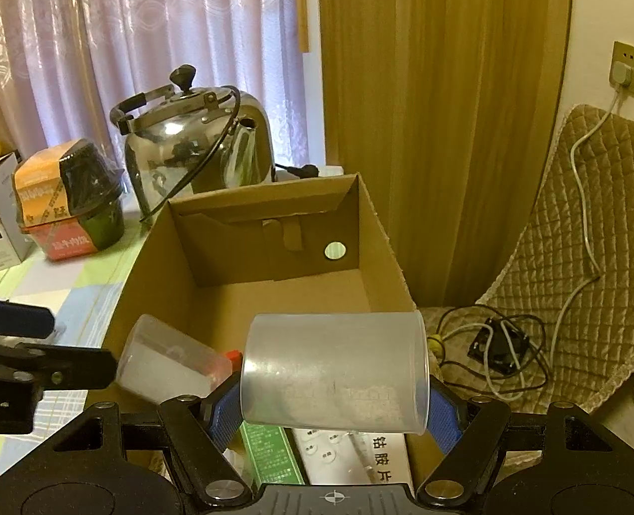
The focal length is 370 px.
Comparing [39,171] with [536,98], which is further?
[536,98]

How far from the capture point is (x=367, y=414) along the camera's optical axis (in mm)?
115

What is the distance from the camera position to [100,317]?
43.0 centimetres

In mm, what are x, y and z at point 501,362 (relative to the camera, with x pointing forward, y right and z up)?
(676, 376, -208)

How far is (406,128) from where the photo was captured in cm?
67.3

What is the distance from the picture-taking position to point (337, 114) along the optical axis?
2.139 feet

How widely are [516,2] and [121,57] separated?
4.565 feet

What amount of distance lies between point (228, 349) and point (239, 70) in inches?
50.68

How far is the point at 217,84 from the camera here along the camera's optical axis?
134.1 cm

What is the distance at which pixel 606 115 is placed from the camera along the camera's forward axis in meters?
0.466

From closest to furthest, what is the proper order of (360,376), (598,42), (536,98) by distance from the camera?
(360,376) → (598,42) → (536,98)

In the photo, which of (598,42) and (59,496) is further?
(598,42)

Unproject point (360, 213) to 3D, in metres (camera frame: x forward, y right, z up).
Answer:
(0.403, 0.047, 0.048)

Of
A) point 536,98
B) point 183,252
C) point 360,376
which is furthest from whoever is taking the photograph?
point 536,98

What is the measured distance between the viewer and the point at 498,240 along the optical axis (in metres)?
0.860

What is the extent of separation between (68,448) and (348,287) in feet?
1.283

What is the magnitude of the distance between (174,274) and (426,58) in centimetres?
55.2

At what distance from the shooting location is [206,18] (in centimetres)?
117.1

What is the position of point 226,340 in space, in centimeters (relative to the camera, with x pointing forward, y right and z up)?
(38.8, -9.8, -8.8)

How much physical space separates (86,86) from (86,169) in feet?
3.647

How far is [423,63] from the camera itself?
0.594 meters

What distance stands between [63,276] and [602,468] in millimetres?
654
